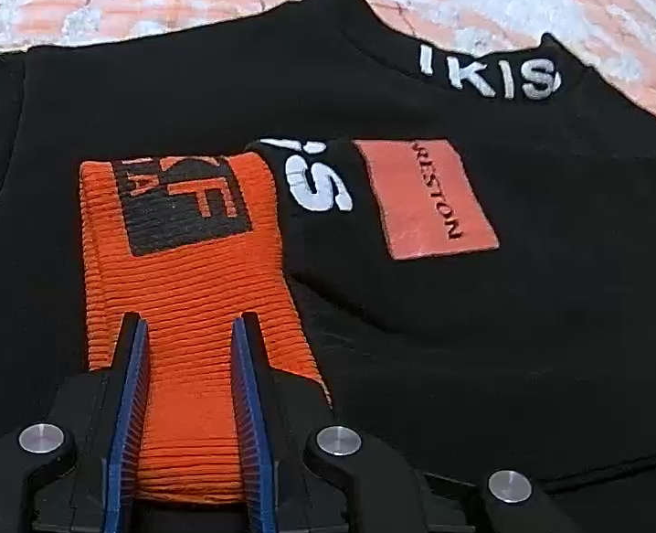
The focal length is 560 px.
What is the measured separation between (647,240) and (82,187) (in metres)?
0.213

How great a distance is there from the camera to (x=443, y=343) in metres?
0.148

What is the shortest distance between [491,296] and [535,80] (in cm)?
12.5

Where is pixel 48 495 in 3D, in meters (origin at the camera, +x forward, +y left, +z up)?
(0.064, 0.035, -0.032)

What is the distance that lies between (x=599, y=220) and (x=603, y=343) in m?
0.057

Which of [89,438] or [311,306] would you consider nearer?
[89,438]

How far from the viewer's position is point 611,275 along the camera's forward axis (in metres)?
0.185

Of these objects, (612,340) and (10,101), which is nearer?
(10,101)

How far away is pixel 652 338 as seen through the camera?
0.570ft

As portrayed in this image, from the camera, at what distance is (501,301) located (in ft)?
0.535

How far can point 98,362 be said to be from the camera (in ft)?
0.370

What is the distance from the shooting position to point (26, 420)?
0.100m

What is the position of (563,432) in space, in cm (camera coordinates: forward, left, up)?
(13.8, -6.5, -4.5)

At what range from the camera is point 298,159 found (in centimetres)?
15.6

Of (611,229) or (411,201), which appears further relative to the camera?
(611,229)

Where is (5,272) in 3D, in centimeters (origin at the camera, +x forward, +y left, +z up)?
(11.5, 7.4, -0.3)

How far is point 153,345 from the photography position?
4.62 inches

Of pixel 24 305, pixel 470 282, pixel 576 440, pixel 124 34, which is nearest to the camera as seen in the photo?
pixel 24 305

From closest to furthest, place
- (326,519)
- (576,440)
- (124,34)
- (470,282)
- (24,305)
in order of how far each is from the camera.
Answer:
(326,519)
(24,305)
(576,440)
(470,282)
(124,34)

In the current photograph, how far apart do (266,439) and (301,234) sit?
0.230ft

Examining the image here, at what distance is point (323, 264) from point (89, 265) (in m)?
0.058

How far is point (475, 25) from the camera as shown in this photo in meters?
0.297

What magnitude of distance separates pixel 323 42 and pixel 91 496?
6.89 inches
